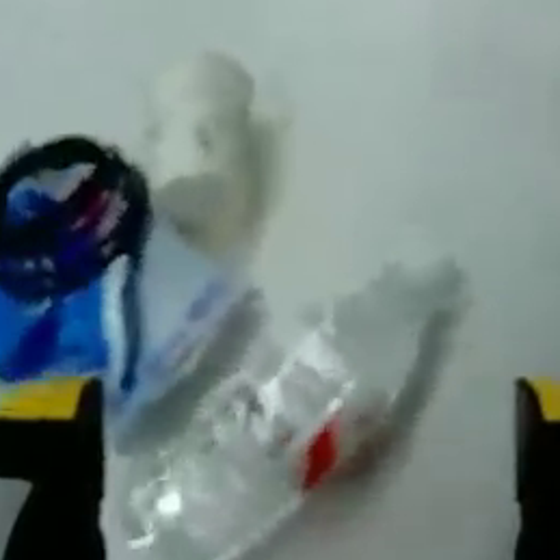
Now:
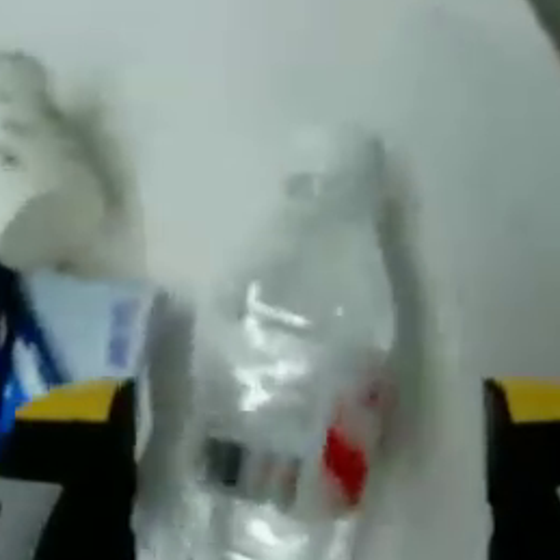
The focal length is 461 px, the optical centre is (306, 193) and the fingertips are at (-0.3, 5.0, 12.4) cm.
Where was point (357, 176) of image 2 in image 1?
[432, 283]
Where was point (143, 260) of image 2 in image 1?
[252, 260]
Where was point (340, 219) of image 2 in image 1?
[402, 311]
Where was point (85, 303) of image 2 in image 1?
[187, 264]
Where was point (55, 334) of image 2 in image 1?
[151, 272]
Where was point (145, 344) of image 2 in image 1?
[224, 315]
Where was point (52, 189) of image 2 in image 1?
[224, 178]
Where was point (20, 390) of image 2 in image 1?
[101, 293]
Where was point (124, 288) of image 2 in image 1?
[223, 271]
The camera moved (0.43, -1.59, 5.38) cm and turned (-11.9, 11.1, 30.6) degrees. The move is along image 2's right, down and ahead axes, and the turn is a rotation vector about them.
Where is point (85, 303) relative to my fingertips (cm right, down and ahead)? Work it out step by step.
In image 1: (187, 264)
Lens distortion: too large to triangulate
Depth by eye ≈ 17.0 cm
Right of the camera ≈ -9.1 cm
Down from the camera ≈ 4.5 cm
Offset = (right, down, depth) - fingertips = (-9.1, 4.5, 17.0) - (-0.3, 5.0, 12.4) = (-8.8, -0.5, 4.6) cm
If I closed now, would that point be between the fingertips? no
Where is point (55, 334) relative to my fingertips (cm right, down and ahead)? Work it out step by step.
In image 1: (151, 272)
Lens distortion: too large to triangulate
Depth by eye ≈ 17.1 cm
Right of the camera ≈ -10.8 cm
Down from the camera ≈ 6.0 cm
Offset = (right, down, depth) - fingertips = (-10.8, 6.0, 17.1) - (-0.3, 5.0, 12.4) = (-10.5, 1.0, 4.7) cm
If I closed now, would that point be between the fingertips? no
